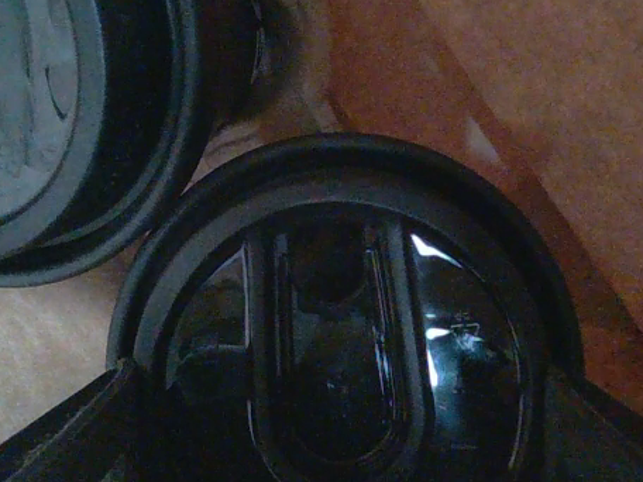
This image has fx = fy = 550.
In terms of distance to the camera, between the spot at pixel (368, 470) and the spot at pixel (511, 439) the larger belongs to the spot at pixel (368, 470).
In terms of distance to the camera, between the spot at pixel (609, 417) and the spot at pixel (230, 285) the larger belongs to the spot at pixel (230, 285).
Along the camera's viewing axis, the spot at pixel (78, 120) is 88mm out.
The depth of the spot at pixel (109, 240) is 107mm.
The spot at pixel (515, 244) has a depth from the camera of 98mm.
